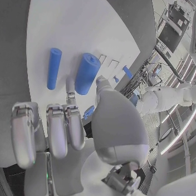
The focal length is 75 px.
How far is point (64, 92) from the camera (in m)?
0.163
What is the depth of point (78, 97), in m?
0.218
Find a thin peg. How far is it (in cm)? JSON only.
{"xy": [54, 68], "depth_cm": 9.0}
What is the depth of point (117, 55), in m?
0.184
